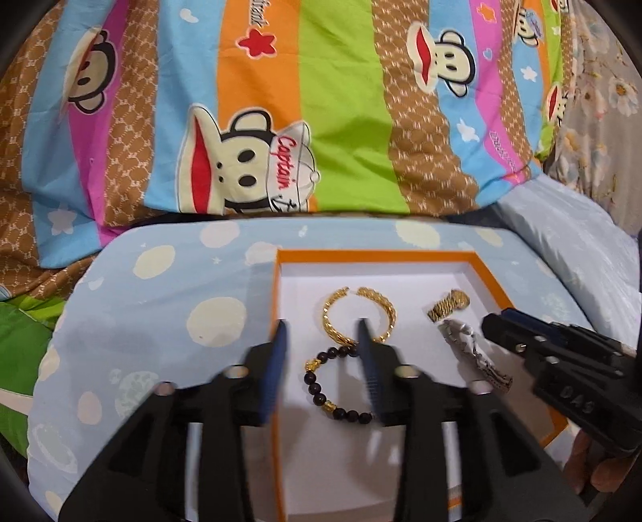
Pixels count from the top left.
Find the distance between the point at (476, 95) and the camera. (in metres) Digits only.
0.403
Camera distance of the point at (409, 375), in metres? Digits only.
0.073
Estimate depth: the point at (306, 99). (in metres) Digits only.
0.321
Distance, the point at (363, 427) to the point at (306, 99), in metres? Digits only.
0.403
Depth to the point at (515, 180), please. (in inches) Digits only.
15.9
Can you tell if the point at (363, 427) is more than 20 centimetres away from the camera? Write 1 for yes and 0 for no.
0
